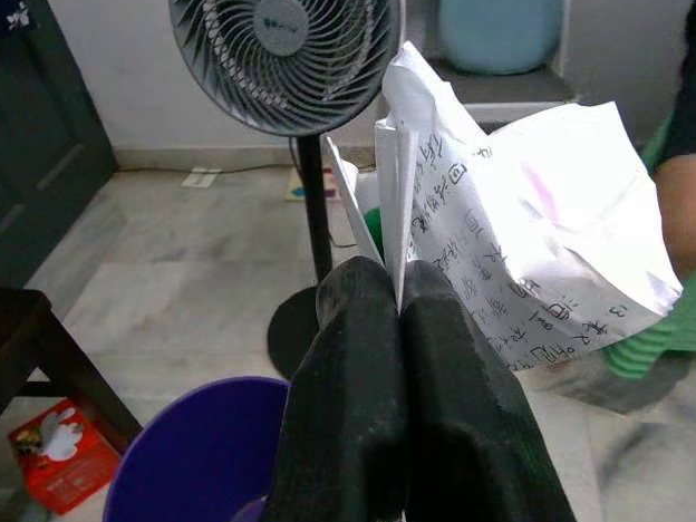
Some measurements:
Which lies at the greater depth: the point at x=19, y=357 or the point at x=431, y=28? point at x=431, y=28
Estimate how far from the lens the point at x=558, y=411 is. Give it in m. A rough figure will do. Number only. 0.87
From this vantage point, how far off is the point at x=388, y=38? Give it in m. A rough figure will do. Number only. 0.50
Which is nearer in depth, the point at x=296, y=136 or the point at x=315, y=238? point at x=296, y=136
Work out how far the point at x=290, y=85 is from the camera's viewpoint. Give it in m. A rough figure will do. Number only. 0.54
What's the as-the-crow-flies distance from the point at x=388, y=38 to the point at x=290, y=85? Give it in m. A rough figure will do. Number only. 0.12
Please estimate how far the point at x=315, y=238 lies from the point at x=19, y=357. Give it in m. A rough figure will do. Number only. 0.46
